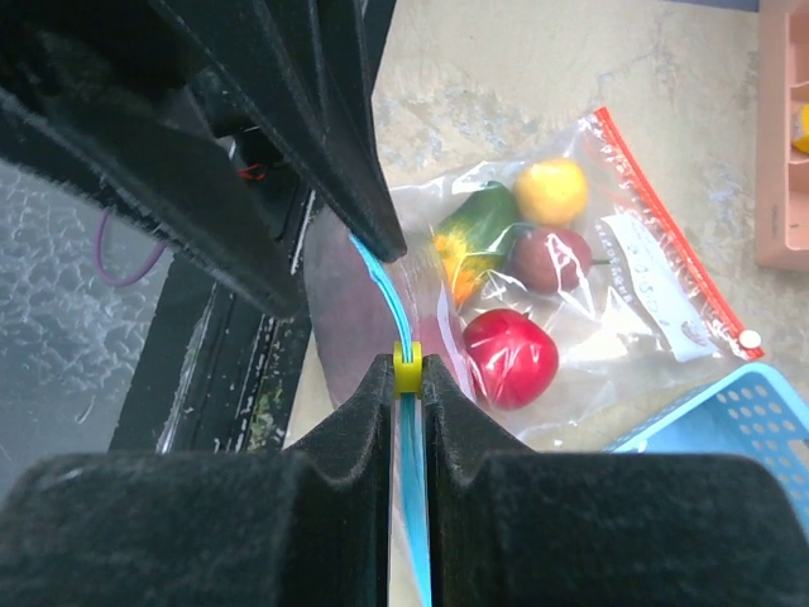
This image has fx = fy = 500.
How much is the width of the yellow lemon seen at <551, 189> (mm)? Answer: 63 mm
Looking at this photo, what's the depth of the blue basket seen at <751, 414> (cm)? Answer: 37.7 cm
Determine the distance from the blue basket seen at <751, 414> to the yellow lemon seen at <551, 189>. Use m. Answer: 0.235 m
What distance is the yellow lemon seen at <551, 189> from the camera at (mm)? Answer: 417 mm
